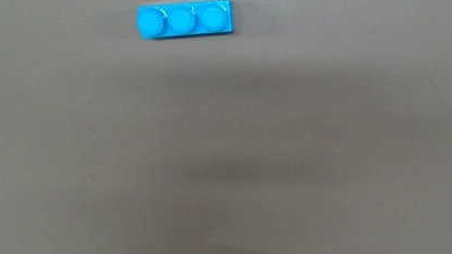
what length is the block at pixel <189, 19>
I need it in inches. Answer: 3.7 inches
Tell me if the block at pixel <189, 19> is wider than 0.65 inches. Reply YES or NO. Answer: YES
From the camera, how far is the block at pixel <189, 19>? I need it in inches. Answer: 16.7 inches
